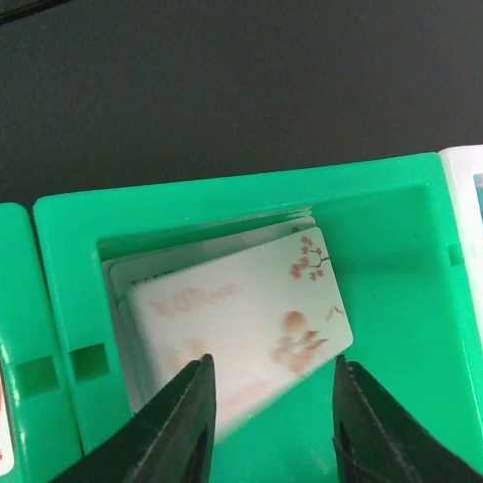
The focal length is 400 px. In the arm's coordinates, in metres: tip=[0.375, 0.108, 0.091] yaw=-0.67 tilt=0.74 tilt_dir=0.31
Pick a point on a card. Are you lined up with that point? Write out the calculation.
Card: at (262, 307)
Going straight down, the gripper lands at: (207, 354)
Error right in the picture ≈ 0.021 m
Error up in the picture ≈ 0.017 m
Picture right, in the arm's axes = (cos(yaw), sin(yaw)) = (cos(-0.67), sin(-0.67)) = (0.784, -0.621)
Picture up, in the arm's axes = (-sin(yaw), cos(yaw)) = (0.621, 0.784)
Move = error right * picture right + error up * picture up = 0.021 * (0.784, -0.621) + 0.017 * (0.621, 0.784) = (0.027, 0.000) m
Target = tip + move = (0.375, 0.108) + (0.027, 0.000) = (0.402, 0.108) m
Length of the move = sqrt(0.027^2 + 0.000^2) = 0.027 m
Lined up (within 0.02 m)? 0.027 >= 0.02, so no
